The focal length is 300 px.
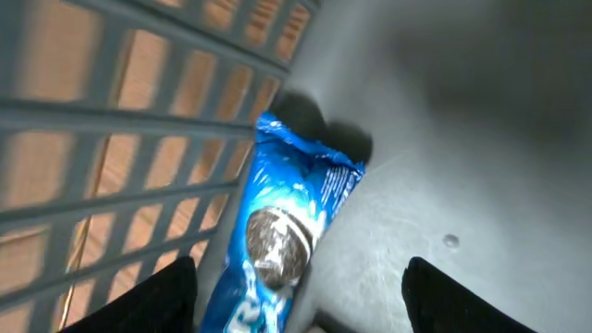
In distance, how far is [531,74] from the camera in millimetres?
130

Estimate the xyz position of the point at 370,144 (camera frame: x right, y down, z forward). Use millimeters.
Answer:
(39, -12, 162)

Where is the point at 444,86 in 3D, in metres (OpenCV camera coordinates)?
(0.071, -0.039, 0.145)

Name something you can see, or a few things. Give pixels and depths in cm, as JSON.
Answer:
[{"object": "cookie packet", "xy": [277, 230], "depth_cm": 15.8}]

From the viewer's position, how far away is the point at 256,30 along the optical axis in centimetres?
13.3

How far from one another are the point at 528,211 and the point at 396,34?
0.104m

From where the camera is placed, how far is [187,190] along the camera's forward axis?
15.1cm

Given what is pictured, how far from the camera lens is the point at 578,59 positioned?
123 mm

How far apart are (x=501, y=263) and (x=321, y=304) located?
0.329ft

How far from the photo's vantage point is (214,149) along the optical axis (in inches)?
5.95

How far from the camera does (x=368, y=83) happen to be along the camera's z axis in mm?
162

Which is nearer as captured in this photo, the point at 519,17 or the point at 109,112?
the point at 109,112

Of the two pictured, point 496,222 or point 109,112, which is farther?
point 496,222

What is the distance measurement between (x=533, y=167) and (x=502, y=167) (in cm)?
1.1

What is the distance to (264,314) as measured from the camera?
176 mm

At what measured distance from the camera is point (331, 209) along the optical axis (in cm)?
15.7

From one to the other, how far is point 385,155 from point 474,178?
0.043m

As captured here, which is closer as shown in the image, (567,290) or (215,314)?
(567,290)
